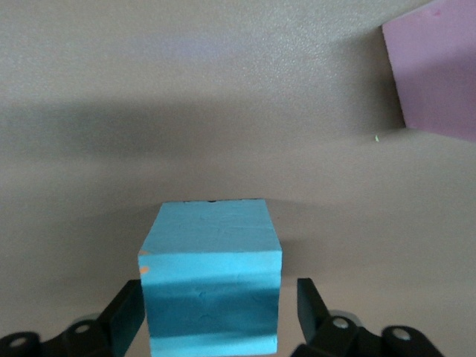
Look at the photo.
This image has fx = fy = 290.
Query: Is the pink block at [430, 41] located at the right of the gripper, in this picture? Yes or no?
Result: yes
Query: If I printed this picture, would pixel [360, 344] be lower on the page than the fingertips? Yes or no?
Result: yes
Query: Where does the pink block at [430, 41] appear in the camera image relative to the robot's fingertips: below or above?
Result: above
